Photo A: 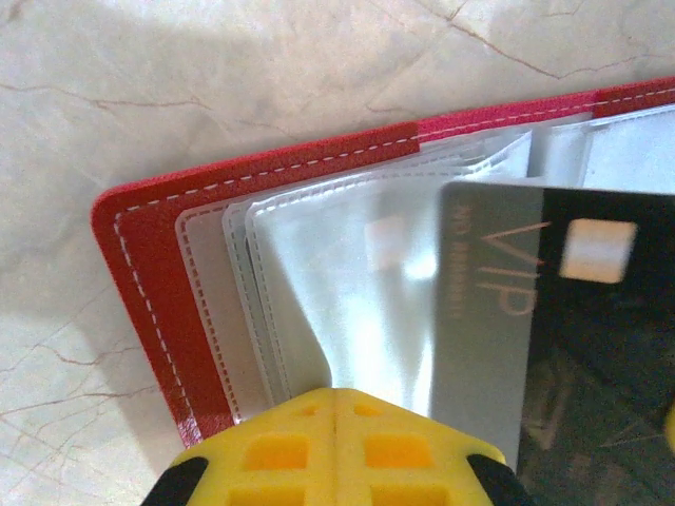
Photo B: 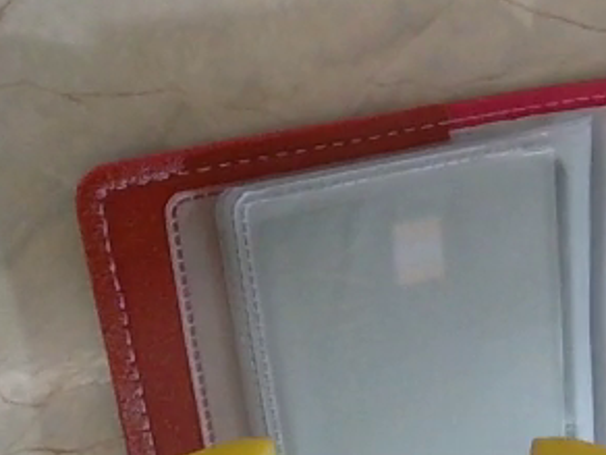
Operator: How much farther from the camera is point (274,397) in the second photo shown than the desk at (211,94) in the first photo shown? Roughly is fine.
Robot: 0.06 m
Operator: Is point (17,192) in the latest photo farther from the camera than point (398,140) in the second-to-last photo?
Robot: Yes
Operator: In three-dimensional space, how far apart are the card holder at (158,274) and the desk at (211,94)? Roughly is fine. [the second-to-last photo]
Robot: 0.03 m
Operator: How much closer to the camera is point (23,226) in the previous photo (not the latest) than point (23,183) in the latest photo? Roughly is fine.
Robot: 0.06 m
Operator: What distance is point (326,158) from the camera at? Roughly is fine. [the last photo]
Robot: 0.13 m
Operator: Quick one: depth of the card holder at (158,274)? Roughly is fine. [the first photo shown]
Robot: 0.07 m
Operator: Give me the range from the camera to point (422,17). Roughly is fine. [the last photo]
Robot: 0.13 m
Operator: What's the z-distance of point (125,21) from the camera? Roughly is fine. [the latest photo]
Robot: 0.12 m
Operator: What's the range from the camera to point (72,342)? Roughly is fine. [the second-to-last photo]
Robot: 0.08 m
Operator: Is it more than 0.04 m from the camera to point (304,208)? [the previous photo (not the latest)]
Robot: Yes
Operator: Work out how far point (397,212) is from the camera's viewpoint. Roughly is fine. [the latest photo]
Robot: 0.13 m
